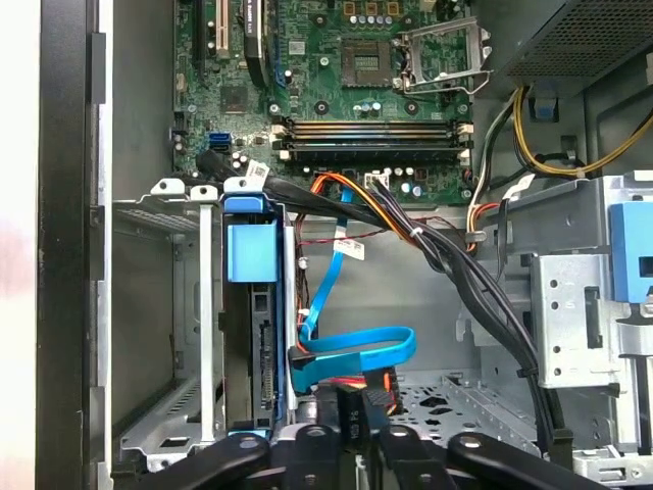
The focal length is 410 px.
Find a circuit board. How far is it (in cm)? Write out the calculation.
Pixel: (334, 61)
Opposite edges: (176, 101), (470, 103)
Apparent size = sqrt((470 - 176)^2 + (103 - 101)^2) = 294 px
Physical size: about 24.2 cm
Depth = focal length * physical size / apparent size = 410 * 24.2 / 294 = 33.7 cm
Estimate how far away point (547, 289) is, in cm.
18.4
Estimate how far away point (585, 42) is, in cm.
26.4
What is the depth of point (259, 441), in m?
0.104
